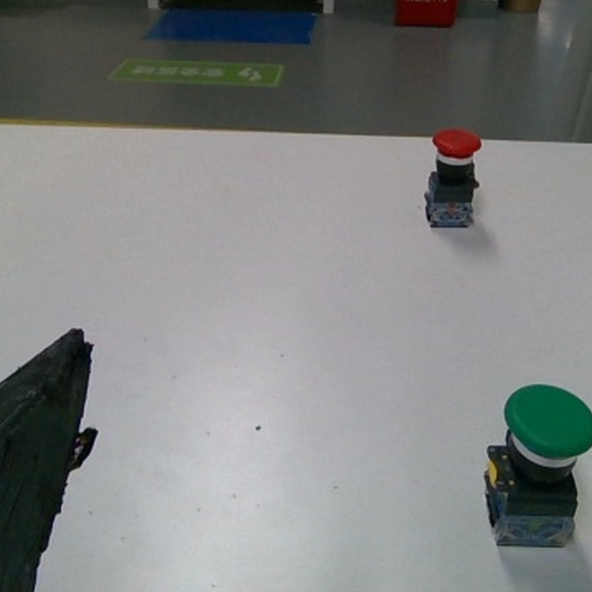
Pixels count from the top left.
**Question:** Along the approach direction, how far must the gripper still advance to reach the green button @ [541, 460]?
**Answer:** 4.0 in

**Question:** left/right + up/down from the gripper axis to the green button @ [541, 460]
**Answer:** right: 3.5 in, then down: 6.0 in

